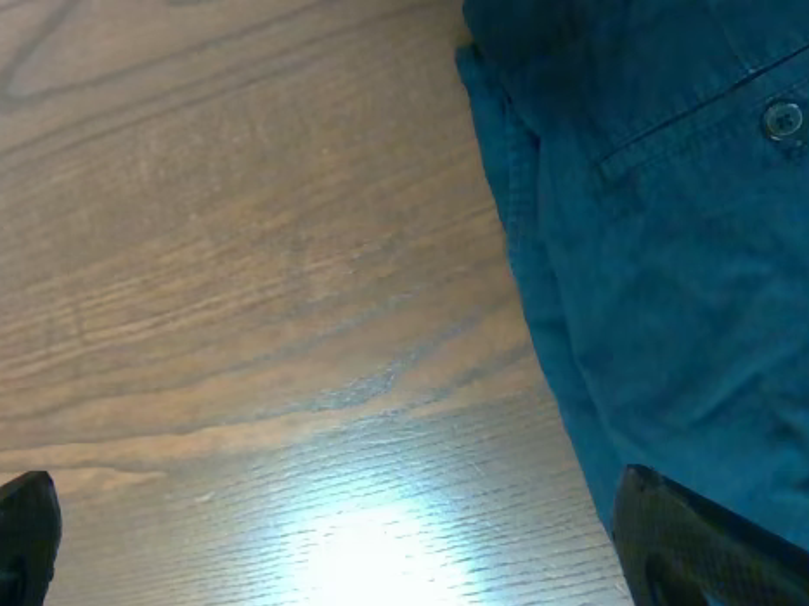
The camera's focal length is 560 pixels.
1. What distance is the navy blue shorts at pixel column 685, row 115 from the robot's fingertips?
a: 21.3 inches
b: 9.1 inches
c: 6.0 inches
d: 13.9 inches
b
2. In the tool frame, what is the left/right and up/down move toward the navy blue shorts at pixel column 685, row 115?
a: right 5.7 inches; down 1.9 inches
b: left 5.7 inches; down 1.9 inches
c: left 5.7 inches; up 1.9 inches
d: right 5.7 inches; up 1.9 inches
d
